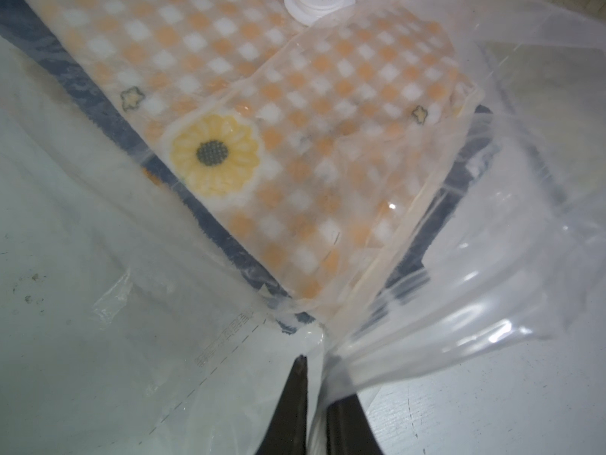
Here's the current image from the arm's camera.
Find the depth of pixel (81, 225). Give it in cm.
From where the picture was taken, pixel (81, 225) is about 21.6 cm away.

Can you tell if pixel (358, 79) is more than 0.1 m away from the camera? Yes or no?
yes

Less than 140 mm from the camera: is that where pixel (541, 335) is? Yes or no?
no

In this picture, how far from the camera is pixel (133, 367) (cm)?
The distance from the camera to pixel (133, 367) is 19.5 cm.

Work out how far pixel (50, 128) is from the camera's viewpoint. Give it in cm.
The camera is separated from pixel (50, 128) by 23.3 cm.

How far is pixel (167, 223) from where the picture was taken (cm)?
The z-distance from the camera to pixel (167, 223) is 22.3 cm.

